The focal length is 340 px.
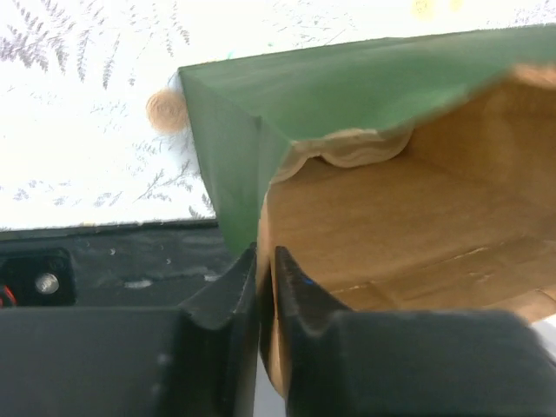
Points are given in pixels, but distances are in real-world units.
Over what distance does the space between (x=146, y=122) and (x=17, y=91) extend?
0.10m

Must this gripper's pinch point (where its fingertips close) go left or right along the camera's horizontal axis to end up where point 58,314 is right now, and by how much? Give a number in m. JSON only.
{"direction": "left", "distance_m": 0.020}

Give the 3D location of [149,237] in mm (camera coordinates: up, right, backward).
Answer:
(-28, -132, -371)

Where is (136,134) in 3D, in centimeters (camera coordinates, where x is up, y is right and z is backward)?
(7.4, -12.8, -32.2)

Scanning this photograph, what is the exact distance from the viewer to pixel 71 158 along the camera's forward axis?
31.3cm

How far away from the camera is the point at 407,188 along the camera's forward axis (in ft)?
0.95

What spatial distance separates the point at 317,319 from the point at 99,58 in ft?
1.01

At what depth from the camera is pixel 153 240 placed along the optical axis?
0.37 m

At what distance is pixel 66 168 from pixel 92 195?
0.110ft

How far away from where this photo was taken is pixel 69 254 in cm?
35.1

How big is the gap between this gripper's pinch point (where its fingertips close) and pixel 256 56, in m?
0.22

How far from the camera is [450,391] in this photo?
0.03 metres

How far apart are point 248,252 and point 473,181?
23.7 cm

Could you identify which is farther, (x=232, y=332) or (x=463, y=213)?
(x=463, y=213)

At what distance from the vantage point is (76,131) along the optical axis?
30.5 centimetres

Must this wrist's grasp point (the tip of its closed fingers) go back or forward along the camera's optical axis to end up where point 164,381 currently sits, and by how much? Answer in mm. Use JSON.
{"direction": "back", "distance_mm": 116}

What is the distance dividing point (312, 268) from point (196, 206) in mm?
193

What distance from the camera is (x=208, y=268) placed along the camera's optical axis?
40.8 centimetres

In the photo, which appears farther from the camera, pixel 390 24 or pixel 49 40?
pixel 390 24

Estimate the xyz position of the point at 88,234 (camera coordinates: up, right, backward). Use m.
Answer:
(-0.023, -0.188, -0.348)

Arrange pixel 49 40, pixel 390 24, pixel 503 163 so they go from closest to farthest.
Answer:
pixel 503 163
pixel 49 40
pixel 390 24

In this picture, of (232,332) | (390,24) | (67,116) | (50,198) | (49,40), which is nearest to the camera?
(232,332)

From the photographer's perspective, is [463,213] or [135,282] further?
[135,282]

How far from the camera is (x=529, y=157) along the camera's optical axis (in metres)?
0.23

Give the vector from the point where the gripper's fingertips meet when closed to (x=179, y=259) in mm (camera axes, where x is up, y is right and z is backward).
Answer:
(-37, -104, -242)

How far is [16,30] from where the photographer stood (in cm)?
26.5

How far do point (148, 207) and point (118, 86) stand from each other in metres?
0.12
